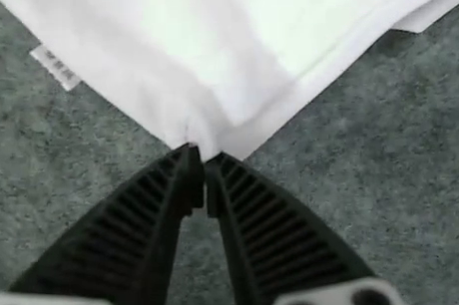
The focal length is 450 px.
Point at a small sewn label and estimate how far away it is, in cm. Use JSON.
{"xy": [57, 66], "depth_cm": 16.9}
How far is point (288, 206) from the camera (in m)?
0.104
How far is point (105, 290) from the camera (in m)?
0.079
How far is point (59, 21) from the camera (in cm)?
15.0
